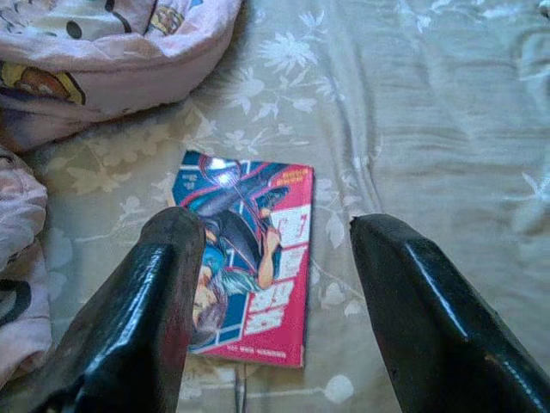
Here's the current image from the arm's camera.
From this vantage point, how far off is point <392, 67> (millimetres)? No need to be exact. Number only. -> 485
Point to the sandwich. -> Not in this picture.
Do you see a comic book anywhere? Yes or no? -> Yes.
